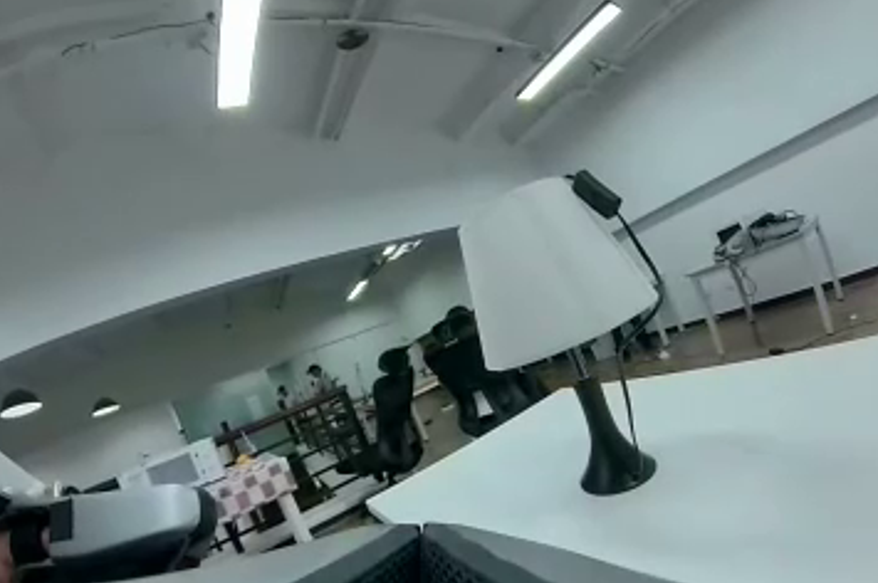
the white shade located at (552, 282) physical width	17 cm
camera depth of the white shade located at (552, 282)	35 cm
